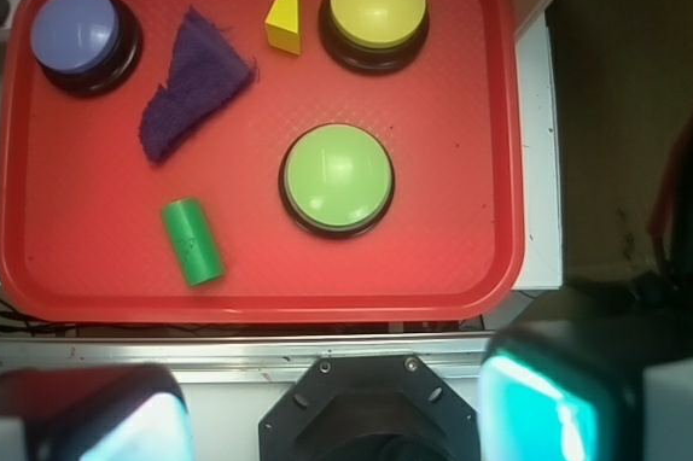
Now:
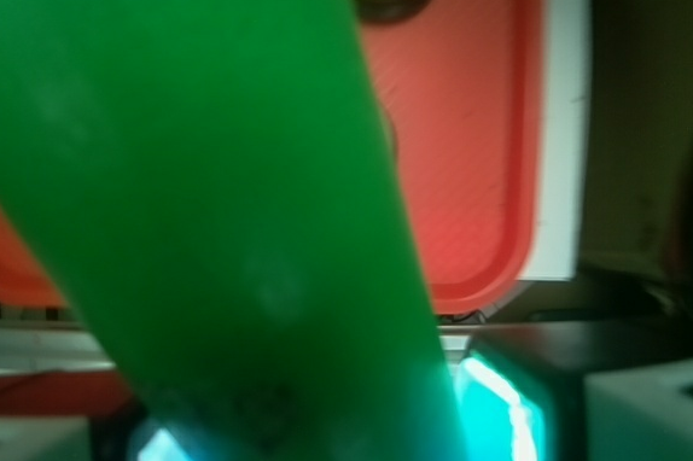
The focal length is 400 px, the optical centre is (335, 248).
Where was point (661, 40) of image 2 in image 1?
[621, 75]
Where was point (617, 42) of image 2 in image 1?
[583, 80]
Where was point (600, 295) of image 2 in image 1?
[590, 301]
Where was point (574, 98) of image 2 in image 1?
[546, 129]
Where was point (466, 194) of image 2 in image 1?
[460, 214]
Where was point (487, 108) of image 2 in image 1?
[473, 139]
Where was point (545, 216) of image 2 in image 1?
[532, 231]
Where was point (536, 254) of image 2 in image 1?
[527, 265]
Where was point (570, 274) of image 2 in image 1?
[560, 283]
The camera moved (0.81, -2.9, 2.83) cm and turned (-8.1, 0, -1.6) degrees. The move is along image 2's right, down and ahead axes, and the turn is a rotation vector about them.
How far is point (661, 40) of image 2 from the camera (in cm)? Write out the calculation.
Same point in image 1: (621, 75)
Lens distortion: too large to triangulate
Depth ≈ 25.3 cm
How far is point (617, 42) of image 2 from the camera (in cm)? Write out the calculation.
Same point in image 1: (583, 80)
Lens distortion: too large to triangulate
Depth ≈ 25.7 cm
